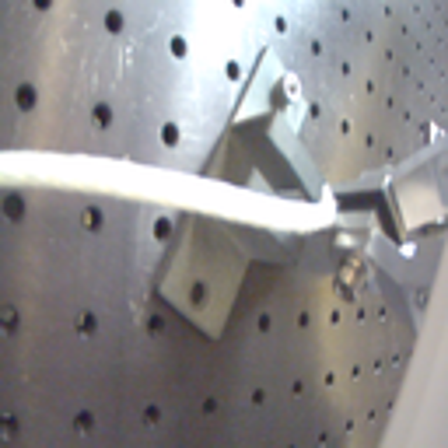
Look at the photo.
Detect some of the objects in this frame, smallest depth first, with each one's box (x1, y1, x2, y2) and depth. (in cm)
1. metal bolt: [0, 304, 18, 336]; 10.2 cm
2. gray metal bracket: [158, 49, 322, 340]; 12.9 cm
3. metal bolt: [276, 74, 301, 105]; 14.6 cm

